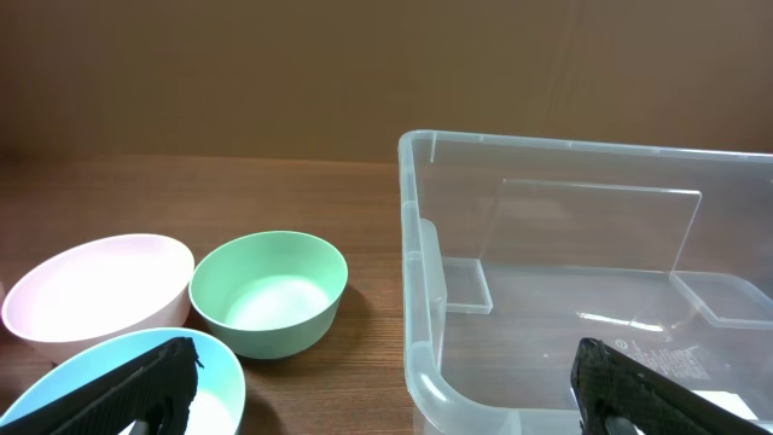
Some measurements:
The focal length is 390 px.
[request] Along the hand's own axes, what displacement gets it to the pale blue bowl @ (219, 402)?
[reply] Left 109 mm, down 146 mm, forward 103 mm.
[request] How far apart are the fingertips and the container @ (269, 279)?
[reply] 287 mm.
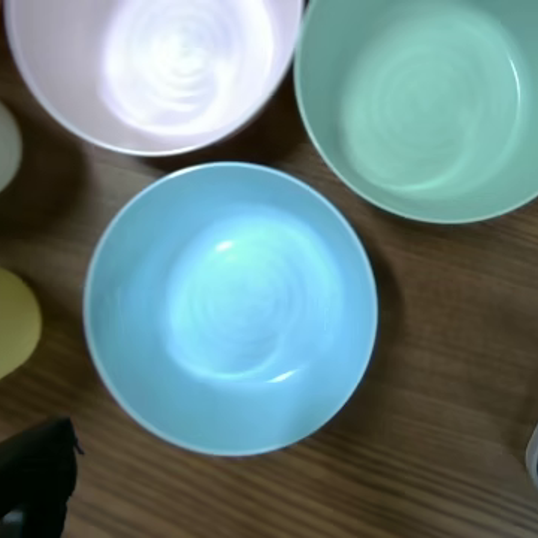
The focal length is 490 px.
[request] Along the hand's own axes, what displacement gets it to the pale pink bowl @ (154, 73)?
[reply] Left 76 mm, up 54 mm, forward 185 mm.
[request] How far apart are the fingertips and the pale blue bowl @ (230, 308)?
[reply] 153 mm.
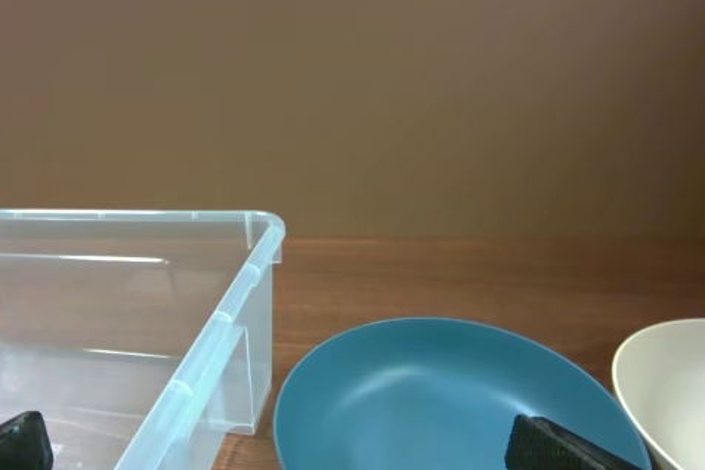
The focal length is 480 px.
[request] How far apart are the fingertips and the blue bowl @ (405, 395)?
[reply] 284 mm.
